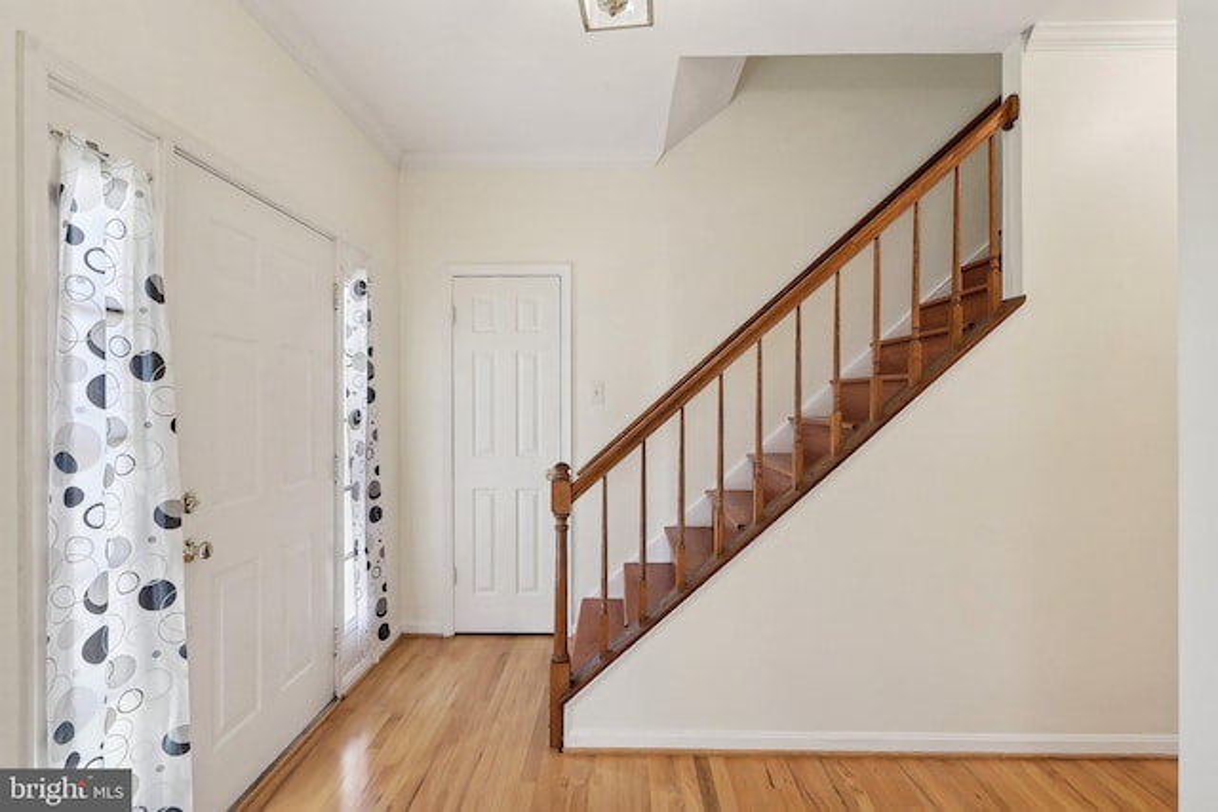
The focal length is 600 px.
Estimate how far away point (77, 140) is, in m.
1.29
